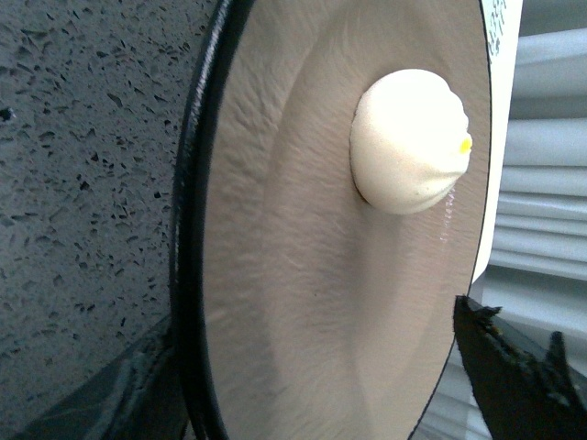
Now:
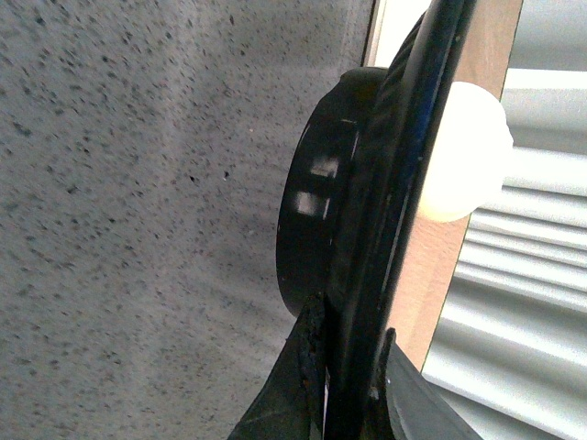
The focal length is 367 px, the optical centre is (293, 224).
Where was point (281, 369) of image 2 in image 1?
on the gripper
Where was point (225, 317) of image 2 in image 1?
hidden
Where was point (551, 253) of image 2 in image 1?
out of view
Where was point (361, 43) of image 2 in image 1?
hidden
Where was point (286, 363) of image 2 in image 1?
on the gripper
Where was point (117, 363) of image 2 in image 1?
out of view
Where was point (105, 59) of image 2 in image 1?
[158, 195]
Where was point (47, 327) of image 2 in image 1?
out of view
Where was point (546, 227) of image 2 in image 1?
out of view
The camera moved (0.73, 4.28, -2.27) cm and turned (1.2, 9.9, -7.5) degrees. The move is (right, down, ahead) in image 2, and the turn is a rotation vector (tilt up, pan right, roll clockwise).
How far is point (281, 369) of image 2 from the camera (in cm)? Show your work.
Match in image 1: it moves with the camera, so can't triangulate
Estimated depth ≈ 7.0 cm
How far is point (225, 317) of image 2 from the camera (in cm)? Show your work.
Match in image 1: hidden, so can't triangulate
Estimated depth ≈ 21.1 cm
